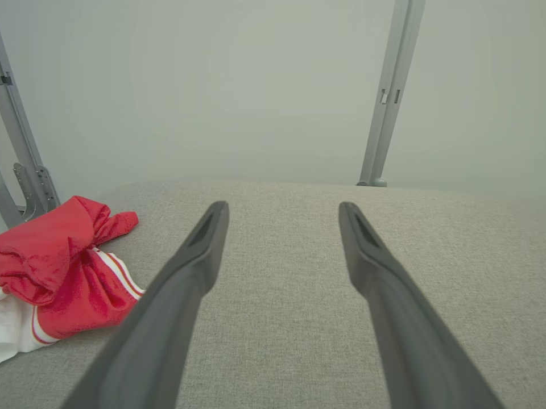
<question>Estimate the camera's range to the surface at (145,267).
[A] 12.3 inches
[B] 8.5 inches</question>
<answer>A</answer>
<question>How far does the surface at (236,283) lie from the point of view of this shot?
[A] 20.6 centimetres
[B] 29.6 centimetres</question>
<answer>B</answer>
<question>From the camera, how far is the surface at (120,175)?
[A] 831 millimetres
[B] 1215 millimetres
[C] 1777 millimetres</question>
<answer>A</answer>
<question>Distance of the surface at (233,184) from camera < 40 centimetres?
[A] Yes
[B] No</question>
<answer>B</answer>
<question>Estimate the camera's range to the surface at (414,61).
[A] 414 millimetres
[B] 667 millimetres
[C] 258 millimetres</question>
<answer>B</answer>
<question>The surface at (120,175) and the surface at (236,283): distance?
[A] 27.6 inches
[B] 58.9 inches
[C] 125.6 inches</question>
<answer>A</answer>
